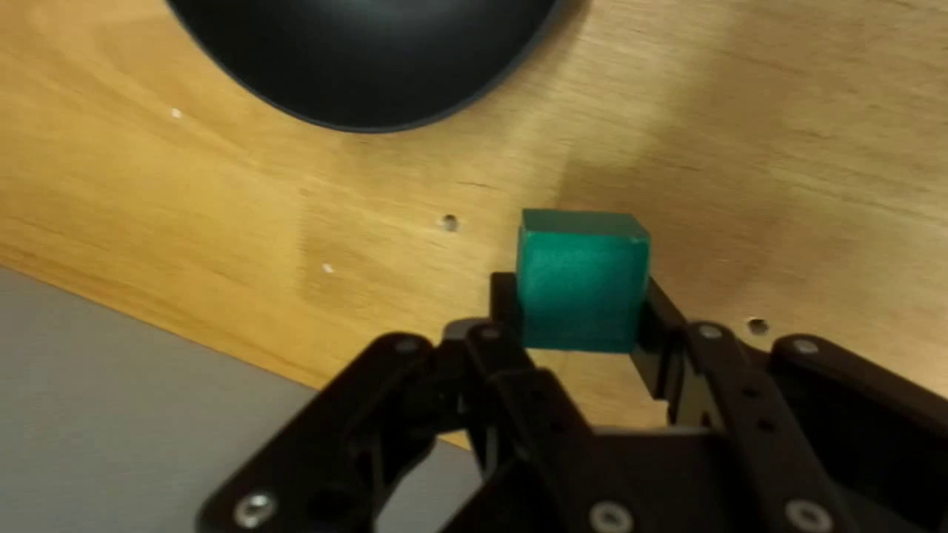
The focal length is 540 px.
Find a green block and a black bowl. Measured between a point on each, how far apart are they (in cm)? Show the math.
Green block: pixel (583, 249), depth ~ 14.4 cm
Black bowl: pixel (370, 65), depth ~ 23.9 cm
Offset across the image ~ 11.3 cm
Depth offset = 23.9 - 14.4 = 9.5 cm
Total distance = sqrt(offset across the image**2 + depth offset**2) = sqrt(11.3**2 + 9.5**2) = 14.8 cm
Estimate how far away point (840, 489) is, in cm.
7.8
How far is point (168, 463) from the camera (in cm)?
30.7
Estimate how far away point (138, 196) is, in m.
0.345
